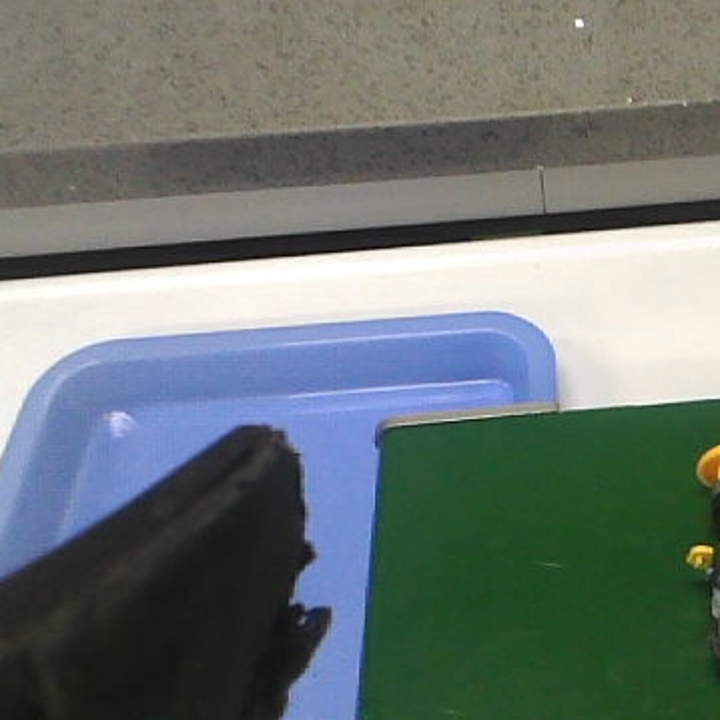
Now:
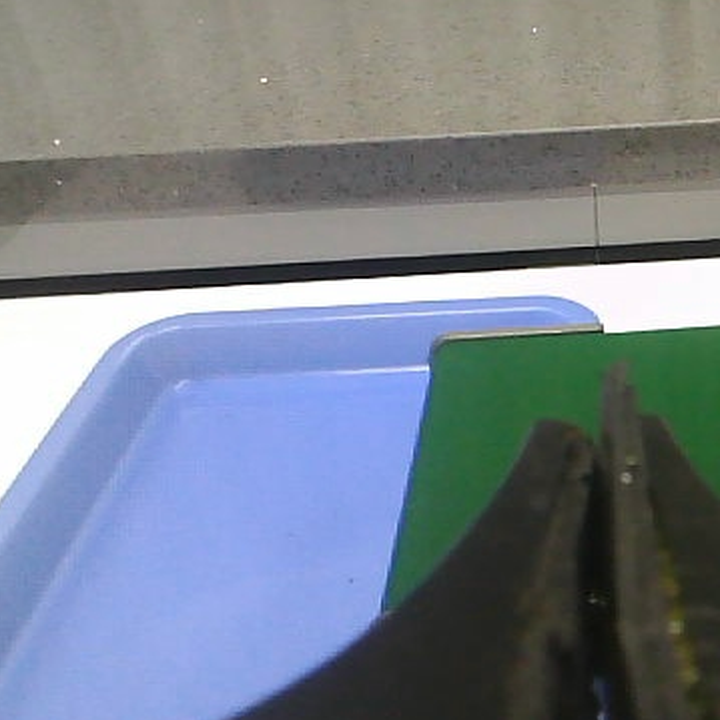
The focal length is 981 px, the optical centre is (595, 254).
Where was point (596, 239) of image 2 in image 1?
[543, 208]
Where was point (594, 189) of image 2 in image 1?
[540, 170]
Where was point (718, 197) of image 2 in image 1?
[674, 169]
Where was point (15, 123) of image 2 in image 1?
out of view
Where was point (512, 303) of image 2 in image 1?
[457, 322]
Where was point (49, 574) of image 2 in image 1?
hidden
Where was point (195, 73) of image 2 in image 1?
[73, 7]
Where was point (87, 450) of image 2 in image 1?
[21, 529]
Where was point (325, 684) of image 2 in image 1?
on the gripper
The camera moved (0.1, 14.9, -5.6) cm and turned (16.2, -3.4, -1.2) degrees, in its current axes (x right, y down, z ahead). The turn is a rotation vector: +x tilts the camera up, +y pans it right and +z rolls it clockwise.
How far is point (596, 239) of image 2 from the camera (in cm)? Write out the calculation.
In image 1: (543, 208)
Lens distortion: small
With the camera's turn undone = (543, 208) rotated by (-16.2, 3.4, 1.2) degrees = (599, 489)
Parallax in y = 489 - 239 = 250 px
Pixels from centre = 489 - 254 = 235 px
Depth = (focal length * move down - pixels from centre * move ahead) / parallax = (981 * 14.9 - 235 * (-5.6)) / 250 = (14616.9 - (-1316)) / 250 = 15932.9 / 250 = 63.7 cm
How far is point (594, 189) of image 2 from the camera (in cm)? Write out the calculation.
In image 1: (540, 170)
Lens distortion: small
With the camera's turn undone = (540, 170) rotated by (-16.2, 3.4, 1.2) degrees = (597, 450)
Parallax in y = 450 - 189 = 261 px
Pixels from centre = 450 - 254 = 196 px
Depth = (focal length * move down - pixels from centre * move ahead) / parallax = (981 * 14.9 - 196 * (-5.6)) / 261 = (14616.9 - (-1097.6)) / 261 = 15714.5 / 261 = 60.2 cm
